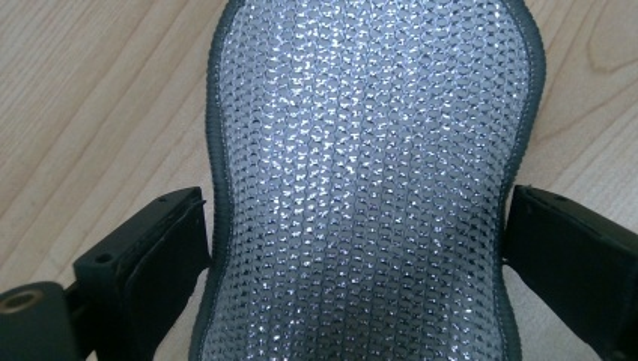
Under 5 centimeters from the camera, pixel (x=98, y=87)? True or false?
false
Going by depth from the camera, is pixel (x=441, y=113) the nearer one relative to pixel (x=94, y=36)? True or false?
true
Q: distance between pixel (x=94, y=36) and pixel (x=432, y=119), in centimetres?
Best guess: 12.1 centimeters.
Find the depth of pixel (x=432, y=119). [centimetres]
Roughly 7.7 centimeters.
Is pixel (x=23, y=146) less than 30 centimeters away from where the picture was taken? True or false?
true
